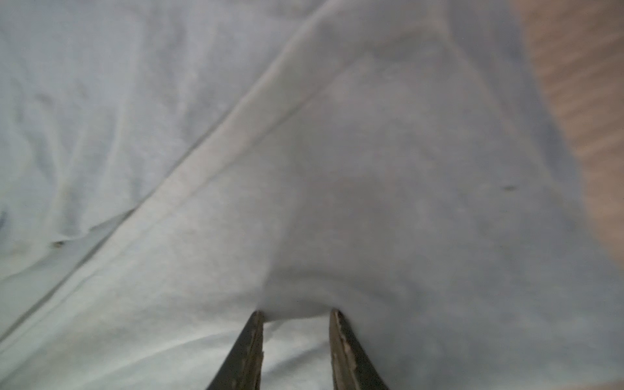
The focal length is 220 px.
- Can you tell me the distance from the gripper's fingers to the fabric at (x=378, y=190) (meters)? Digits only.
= 0.063
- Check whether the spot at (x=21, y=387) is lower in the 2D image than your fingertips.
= yes
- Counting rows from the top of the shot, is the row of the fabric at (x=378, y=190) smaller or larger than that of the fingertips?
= smaller
